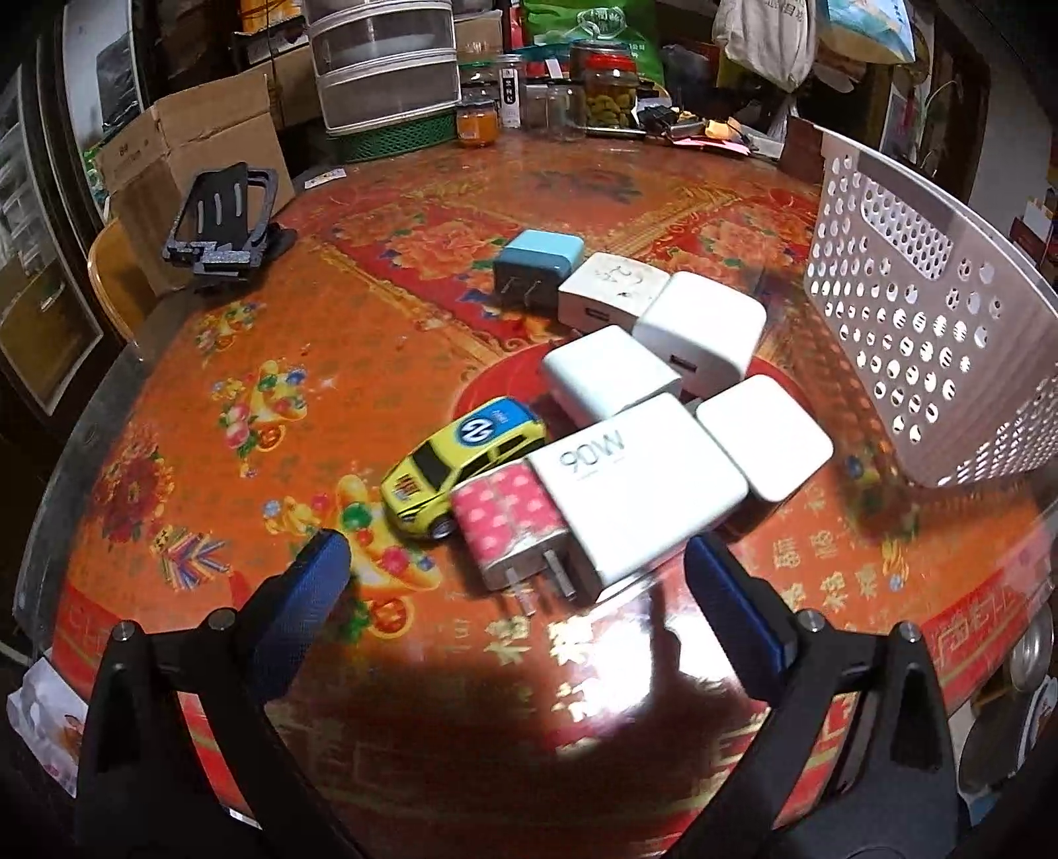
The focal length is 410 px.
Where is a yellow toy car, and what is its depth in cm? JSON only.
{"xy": [463, 463], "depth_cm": 14.4}
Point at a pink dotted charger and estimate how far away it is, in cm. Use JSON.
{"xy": [513, 529], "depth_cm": 12.3}
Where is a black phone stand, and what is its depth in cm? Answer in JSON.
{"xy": [222, 225], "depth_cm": 28.2}
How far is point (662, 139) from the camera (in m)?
0.549
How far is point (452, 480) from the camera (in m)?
0.143
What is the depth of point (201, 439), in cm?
19.8
